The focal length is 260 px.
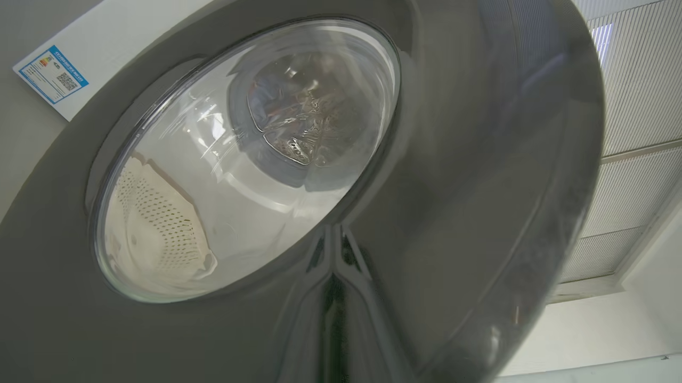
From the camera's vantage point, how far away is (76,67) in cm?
39.3

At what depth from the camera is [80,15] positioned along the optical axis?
33.9 centimetres
